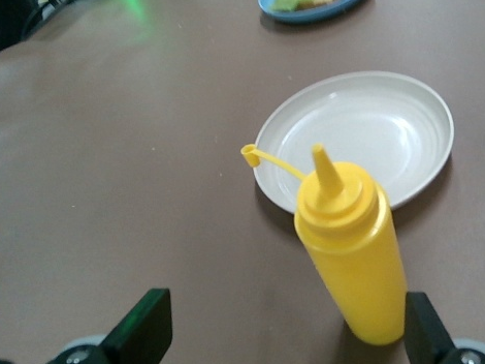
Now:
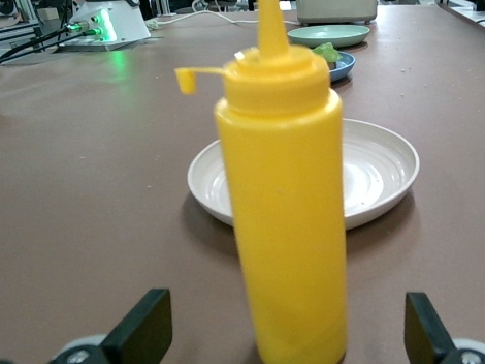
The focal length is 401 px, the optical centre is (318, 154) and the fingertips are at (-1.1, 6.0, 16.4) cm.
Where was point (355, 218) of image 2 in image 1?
[403, 202]
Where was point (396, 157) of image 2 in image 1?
[432, 114]
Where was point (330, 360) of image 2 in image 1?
[398, 336]
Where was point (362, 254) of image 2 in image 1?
[412, 225]
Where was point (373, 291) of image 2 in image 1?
[426, 261]
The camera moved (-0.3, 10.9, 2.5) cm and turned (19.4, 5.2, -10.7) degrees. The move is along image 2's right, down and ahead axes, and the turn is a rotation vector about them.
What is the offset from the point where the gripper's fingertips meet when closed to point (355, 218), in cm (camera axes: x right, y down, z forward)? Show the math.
Match in image 1: (403, 202)
Lens distortion: small
Without the rotation = (403, 202) rotated by (-19.4, -5.2, 10.7) degrees = (348, 363)
Parallax in y = 363 - 218 = 145 px
Pixels from centre = 363 - 154 = 209 px
Depth = (focal length * move down - pixels from centre * move ahead) / parallax = (401 * 10.9 - 209 * 2.5) / 145 = (4370.9 - 522.5) / 145 = 3848.4 / 145 = 26.5 cm
Right of the camera = (x - centre x) * depth / focal length = (355 - 318) * 26.5 / 401 = 2.4 cm
Down from the camera = (y - centre y) * depth / focal length = (218 - 154) * 26.5 / 401 = 4.2 cm
Offset = (right, down, depth) - fingertips = (2.4, 4.2, 26.5) - (-1.1, 6.0, 16.4) = (3.5, -1.8, 10.1) cm
Between the fingers? no
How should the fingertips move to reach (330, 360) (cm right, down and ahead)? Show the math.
Match in image 1: (398, 336)
Lens distortion: small
Without the rotation = (398, 336) rotated by (-19.4, -5.2, 10.7) degrees = (318, 547)
Parallax in y = 547 - 360 = 187 px
Pixels from centre = 547 - 154 = 393 px
Depth = (focal length * move down - pixels from centre * move ahead) / parallax = (401 * 10.9 - 393 * 2.5) / 187 = (4370.9 - 982.5) / 187 = 3388.4 / 187 = 18.1 cm
Right of the camera = (x - centre x) * depth / focal length = (330 - 318) * 18.1 / 401 = 0.5 cm
Down from the camera = (y - centre y) * depth / focal length = (360 - 154) * 18.1 / 401 = 9.3 cm
Offset = (right, down, depth) - fingertips = (0.5, 9.3, 18.1) - (-1.1, 6.0, 16.4) = (1.6, 3.3, 1.7) cm
Between the fingers? no
